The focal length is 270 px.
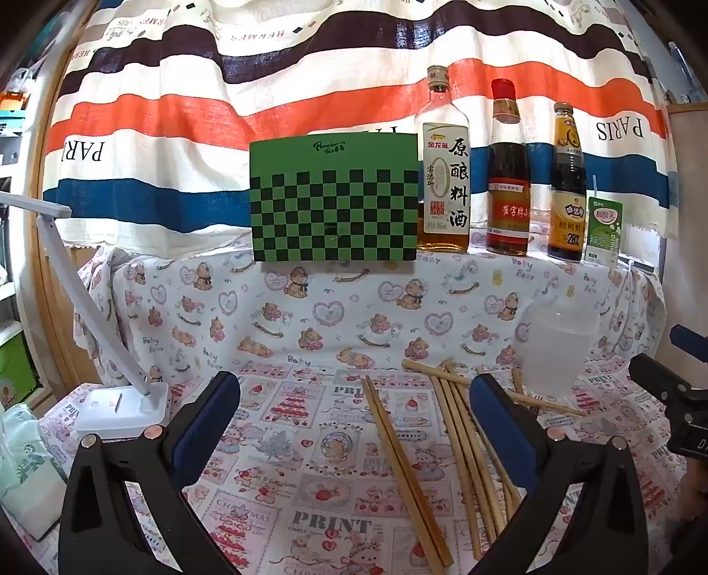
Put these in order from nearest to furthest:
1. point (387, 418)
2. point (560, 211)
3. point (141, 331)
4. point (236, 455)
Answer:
point (236, 455)
point (387, 418)
point (560, 211)
point (141, 331)

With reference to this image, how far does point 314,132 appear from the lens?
0.333 m

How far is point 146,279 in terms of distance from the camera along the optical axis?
32.0cm

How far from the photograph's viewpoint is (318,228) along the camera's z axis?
0.265 m

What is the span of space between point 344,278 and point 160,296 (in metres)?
0.275

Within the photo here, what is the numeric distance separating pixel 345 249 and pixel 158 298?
0.290 metres

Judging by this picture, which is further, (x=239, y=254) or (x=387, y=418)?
(x=239, y=254)

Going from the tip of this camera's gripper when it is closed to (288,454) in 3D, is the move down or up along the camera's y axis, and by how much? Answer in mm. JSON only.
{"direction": "down", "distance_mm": 101}

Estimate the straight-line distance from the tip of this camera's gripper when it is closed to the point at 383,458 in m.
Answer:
0.124

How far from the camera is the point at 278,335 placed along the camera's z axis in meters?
0.328

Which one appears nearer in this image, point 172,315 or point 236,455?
point 236,455

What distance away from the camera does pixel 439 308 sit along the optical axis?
30.9 cm

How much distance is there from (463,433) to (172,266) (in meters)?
0.401

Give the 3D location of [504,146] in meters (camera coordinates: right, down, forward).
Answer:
(0.200, -0.196, 0.276)

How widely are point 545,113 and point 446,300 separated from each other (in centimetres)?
32.8

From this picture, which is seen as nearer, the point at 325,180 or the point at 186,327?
the point at 325,180

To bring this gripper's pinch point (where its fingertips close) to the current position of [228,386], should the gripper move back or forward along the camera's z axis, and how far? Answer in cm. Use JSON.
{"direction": "back", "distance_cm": 4.0}

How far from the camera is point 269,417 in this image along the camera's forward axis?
0.803ft

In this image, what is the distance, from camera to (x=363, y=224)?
0.859 ft

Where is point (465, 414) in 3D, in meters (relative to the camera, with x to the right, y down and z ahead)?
(0.115, 0.121, 0.241)

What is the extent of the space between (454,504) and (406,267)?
0.238 m

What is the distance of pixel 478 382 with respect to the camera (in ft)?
0.304

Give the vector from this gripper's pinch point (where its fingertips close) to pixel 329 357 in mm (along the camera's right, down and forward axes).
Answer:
(-28, 42, 203)

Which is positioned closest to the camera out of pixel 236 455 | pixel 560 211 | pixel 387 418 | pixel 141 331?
pixel 236 455

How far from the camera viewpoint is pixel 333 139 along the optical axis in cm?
23.3

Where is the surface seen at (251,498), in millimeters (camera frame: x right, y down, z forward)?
(-75, 151, 150)

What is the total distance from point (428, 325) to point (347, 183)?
7.35 inches
